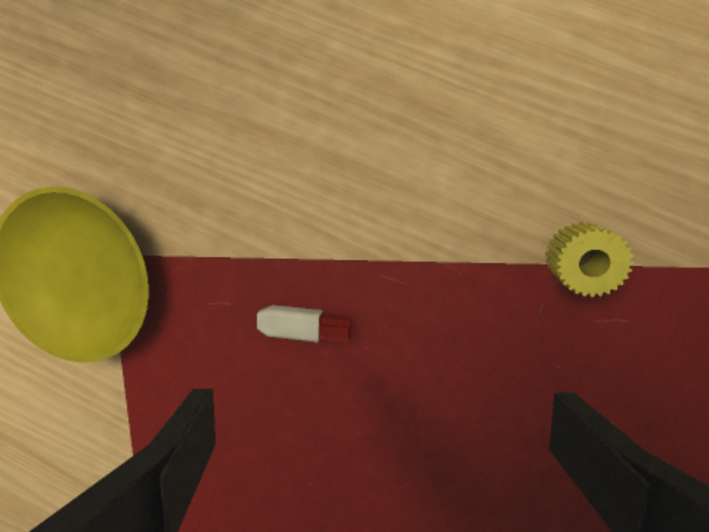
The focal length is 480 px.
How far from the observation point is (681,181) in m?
0.213

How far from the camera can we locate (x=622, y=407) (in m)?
0.237

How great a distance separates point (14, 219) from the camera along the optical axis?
0.247m

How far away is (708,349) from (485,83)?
0.154 meters

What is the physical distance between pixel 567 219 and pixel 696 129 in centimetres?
5.9

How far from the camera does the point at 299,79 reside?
226 mm

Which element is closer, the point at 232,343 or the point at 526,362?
the point at 526,362

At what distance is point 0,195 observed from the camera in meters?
0.265

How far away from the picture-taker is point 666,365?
0.229m

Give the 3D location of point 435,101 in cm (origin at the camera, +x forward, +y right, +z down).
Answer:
(22.0, 3.6, -7.5)

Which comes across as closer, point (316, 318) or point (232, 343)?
point (316, 318)

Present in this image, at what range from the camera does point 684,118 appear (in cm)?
20.8

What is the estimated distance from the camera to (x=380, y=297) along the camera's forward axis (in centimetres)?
24.2

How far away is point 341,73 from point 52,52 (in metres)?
0.156

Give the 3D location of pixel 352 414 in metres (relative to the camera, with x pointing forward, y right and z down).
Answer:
(0.259, -0.002, 0.080)

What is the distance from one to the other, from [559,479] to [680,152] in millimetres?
163

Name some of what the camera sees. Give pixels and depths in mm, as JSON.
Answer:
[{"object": "bowl", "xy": [70, 274], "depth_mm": 262}, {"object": "gear", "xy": [597, 268], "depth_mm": 212}, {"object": "plug", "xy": [303, 324], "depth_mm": 239}]
